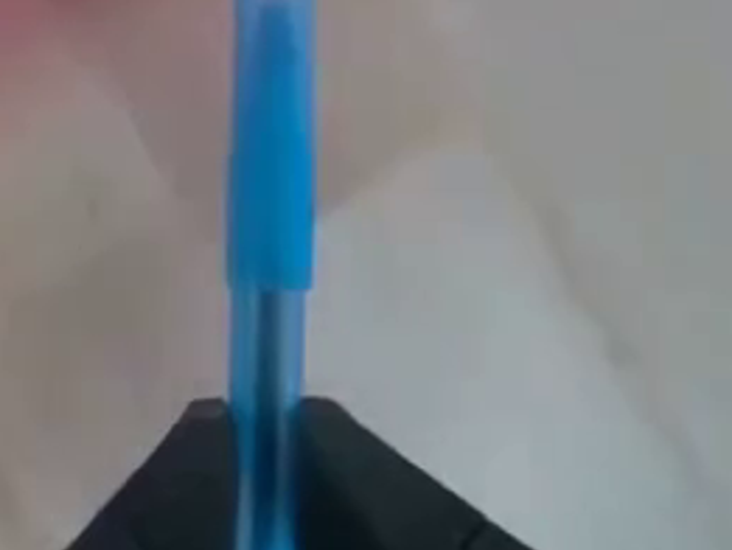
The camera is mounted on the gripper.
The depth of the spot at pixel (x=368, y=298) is six inches.
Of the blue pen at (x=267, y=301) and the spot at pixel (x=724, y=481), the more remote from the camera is the spot at pixel (x=724, y=481).
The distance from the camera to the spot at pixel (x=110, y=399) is six inches.
